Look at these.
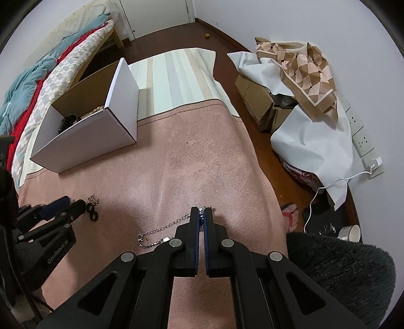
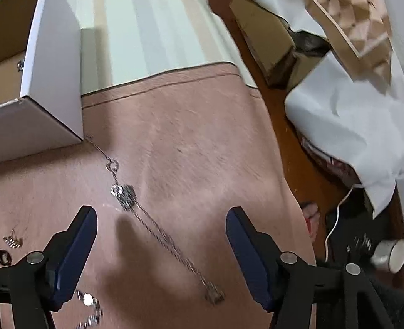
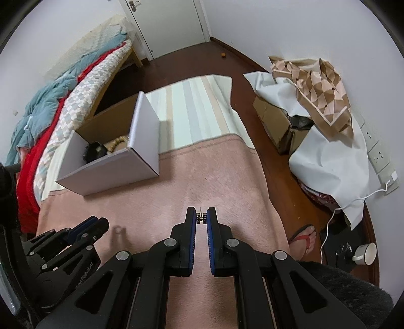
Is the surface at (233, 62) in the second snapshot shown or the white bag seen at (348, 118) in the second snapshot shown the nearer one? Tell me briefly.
the surface at (233, 62) in the second snapshot shown
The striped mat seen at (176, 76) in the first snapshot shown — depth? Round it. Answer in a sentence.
The striped mat seen at (176, 76) in the first snapshot shown sits about 9 inches away.
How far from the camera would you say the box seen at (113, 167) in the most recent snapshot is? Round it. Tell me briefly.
7 inches from the camera.
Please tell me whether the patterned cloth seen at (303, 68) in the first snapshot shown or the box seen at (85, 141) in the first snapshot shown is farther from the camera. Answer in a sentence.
I'd go with the patterned cloth.
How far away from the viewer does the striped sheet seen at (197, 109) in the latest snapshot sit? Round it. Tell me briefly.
Somewhere near 10 inches.
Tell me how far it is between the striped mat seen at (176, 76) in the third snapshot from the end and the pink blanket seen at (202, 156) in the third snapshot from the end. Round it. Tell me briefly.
7 inches
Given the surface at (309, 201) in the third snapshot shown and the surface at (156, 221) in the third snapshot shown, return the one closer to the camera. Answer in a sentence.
The surface at (156, 221) in the third snapshot shown is closer to the camera.
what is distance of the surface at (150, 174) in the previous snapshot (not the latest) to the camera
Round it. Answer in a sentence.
I'd estimate 6 inches.
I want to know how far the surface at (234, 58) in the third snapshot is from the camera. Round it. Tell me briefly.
Looks like 48 inches.
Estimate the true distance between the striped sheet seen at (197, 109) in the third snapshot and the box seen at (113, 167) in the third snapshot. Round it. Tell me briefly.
Straight line: 7 inches.
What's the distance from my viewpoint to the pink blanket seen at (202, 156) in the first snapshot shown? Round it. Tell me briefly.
Somewhere near 7 inches.
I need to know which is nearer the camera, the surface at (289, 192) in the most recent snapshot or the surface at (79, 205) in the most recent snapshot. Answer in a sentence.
The surface at (79, 205) in the most recent snapshot is closest.
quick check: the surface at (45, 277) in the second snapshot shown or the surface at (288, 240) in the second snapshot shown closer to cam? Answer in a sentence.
The closer one is the surface at (45, 277) in the second snapshot shown.
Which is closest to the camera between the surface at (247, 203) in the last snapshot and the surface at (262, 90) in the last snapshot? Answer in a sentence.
The nearer one is the surface at (247, 203) in the last snapshot.
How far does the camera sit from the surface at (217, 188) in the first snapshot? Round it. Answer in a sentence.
It's about 6 inches away.
